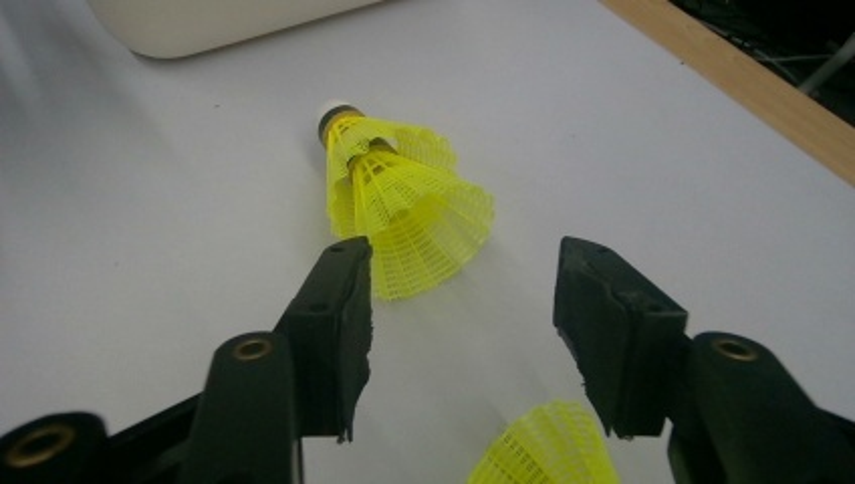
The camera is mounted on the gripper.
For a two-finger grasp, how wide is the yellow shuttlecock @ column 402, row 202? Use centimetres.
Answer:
6.3 centimetres
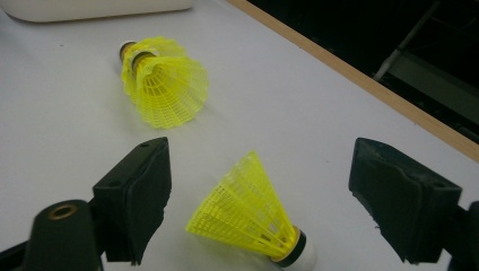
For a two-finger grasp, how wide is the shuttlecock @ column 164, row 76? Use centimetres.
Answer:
7.0 centimetres
